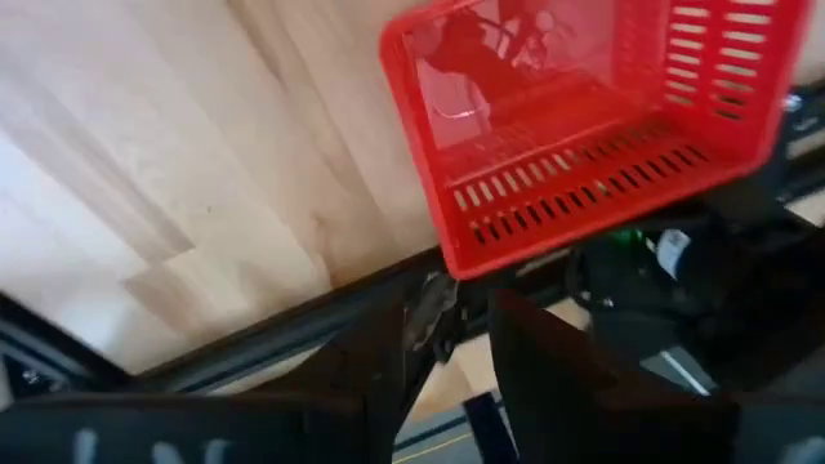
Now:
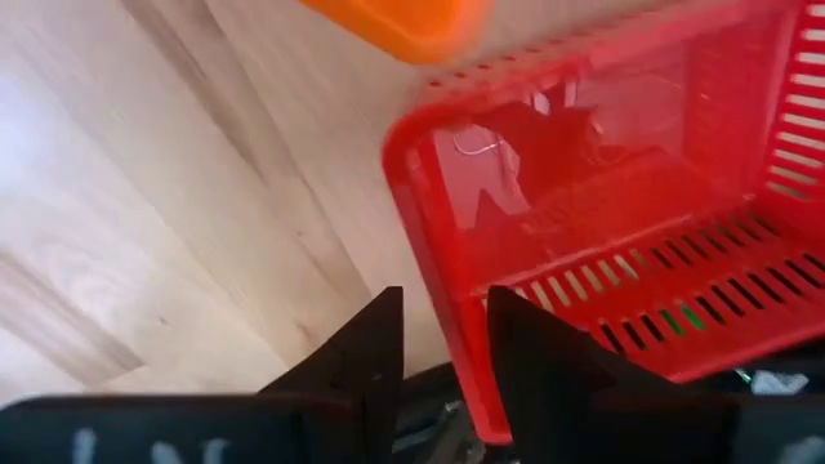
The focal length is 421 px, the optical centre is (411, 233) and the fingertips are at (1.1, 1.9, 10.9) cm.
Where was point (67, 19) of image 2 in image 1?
out of view
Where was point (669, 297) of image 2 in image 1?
[590, 179]
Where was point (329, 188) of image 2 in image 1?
[336, 100]
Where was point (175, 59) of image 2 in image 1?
out of view
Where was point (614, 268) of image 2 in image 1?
[551, 163]
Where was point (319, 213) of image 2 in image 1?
[328, 119]
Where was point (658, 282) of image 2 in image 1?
[582, 170]
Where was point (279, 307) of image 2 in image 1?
[299, 200]
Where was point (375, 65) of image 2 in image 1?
out of view
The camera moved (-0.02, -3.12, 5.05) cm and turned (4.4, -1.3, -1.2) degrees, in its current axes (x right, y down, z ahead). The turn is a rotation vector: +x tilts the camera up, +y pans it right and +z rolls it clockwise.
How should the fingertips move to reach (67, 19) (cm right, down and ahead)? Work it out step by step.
Same point in image 1: out of view, so can't triangulate
Depth ≈ 10.5 cm
Right of the camera = (x - centre x) * depth / focal length = (67 - 411) * 10.5 / 421 = -8.6 cm
Down from the camera = (y - centre y) * depth / focal length = (19 - 233) * 10.5 / 421 = -5.3 cm
From the fingertips = (right, down, depth) - fingertips = (-8.6, -5.3, 10.5) - (1.1, 1.9, 10.9) = (-9.7, -7.2, -0.4) cm
Between the fingers? no
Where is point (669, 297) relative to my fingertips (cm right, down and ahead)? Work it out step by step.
Same point in image 1: (590, 179)
Lens distortion: small
With the camera's turn undone = (590, 179) rotated by (-4.4, 1.3, 1.2) degrees = (601, 215)
Shift in y = 215 - 297 = -82 px
Pixels from centre = 215 - 233 = -18 px
Depth = (focal length * move down - pixels from centre * move ahead) / shift = (421 * (-3.12) - (-18) * 5.05) / (-82) = (-1313.52 - (-90.9)) / (-82) = -1222.62 / (-82) = 14.9 cm
Right of the camera = (x - centre x) * depth / focal length = (669 - 411) * 14.9 / 421 = 9.1 cm
Down from the camera = (y - centre y) * depth / focal length = (297 - 233) * 14.9 / 421 = 2.3 cm
From the fingertips = (right, down, depth) - fingertips = (9.1, 2.3, 14.9) - (1.1, 1.9, 10.9) = (8.0, 0.4, 4.0) cm
Between the fingers? no
